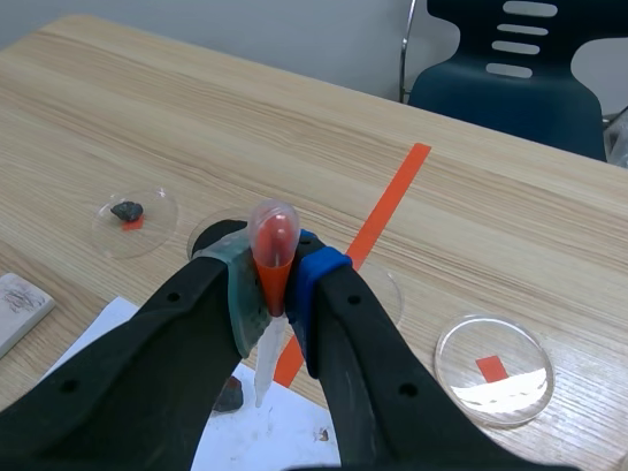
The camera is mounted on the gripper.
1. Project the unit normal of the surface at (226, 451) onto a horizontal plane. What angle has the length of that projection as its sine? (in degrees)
around 1 degree
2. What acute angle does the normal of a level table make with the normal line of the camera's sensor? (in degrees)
around 38 degrees
